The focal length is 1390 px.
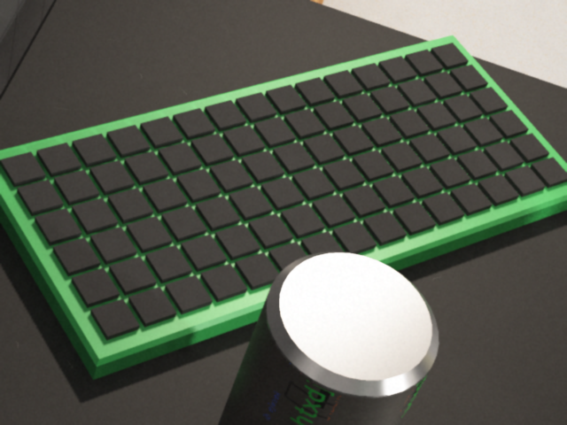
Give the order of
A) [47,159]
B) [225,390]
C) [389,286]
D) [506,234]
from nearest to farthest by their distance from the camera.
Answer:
1. [389,286]
2. [225,390]
3. [47,159]
4. [506,234]

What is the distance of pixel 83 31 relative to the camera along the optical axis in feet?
2.48

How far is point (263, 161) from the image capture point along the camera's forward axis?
2.298ft

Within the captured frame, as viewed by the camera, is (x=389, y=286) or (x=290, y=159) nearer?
(x=389, y=286)

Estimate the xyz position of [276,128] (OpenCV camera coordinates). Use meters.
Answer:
(-0.003, -0.043, 0.718)

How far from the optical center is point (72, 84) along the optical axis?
728 millimetres

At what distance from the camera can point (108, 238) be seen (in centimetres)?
64.2

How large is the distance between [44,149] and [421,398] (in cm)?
21.5

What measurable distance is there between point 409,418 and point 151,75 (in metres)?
0.24

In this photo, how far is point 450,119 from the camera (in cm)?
75.7

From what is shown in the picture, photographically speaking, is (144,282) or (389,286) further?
(144,282)

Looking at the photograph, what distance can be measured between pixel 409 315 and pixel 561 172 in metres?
0.26

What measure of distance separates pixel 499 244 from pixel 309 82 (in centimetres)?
13.3

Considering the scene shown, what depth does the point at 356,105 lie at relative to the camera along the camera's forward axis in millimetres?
745

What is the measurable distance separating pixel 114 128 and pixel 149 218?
0.06 metres

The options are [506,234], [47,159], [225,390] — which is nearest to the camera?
[225,390]

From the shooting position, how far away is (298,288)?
511mm

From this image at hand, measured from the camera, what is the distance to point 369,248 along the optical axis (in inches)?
26.81

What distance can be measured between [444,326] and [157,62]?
0.704 ft

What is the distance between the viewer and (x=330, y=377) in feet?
1.61

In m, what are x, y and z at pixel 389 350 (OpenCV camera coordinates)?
(0.038, 0.050, 0.502)

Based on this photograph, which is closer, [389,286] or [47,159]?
[389,286]

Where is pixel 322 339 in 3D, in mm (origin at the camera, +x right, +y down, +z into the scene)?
(14, 45, 498)
